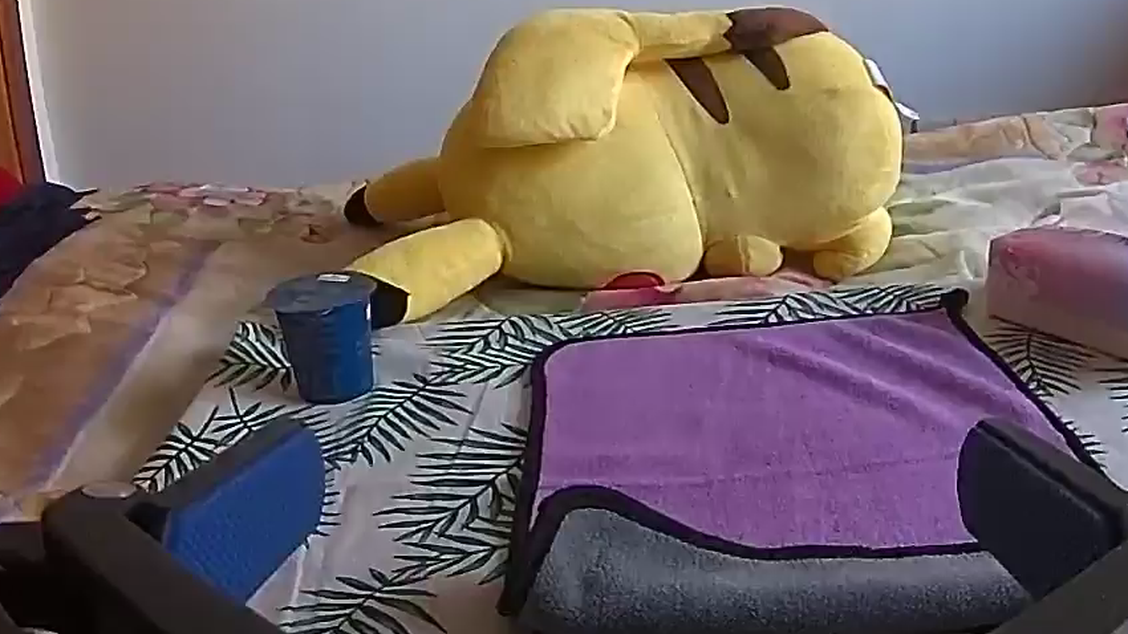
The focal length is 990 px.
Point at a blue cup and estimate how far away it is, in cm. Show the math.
Location: (328, 336)
Edge pixels: (323, 275), (323, 405)
Apparent size = 405 − 275 = 130 px
Actual size ≈ 8.0 cm
Distance from the camera = focal length × actual size ÷ apparent size = 990 × 8.0 ÷ 130 = 60.9 cm
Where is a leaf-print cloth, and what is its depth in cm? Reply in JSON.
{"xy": [401, 448], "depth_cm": 51.8}
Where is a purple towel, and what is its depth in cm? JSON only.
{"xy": [773, 422], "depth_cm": 52.3}
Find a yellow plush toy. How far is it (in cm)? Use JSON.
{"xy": [680, 157], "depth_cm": 78.7}
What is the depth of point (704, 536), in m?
0.397
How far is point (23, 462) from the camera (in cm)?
49.4
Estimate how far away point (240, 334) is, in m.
0.647
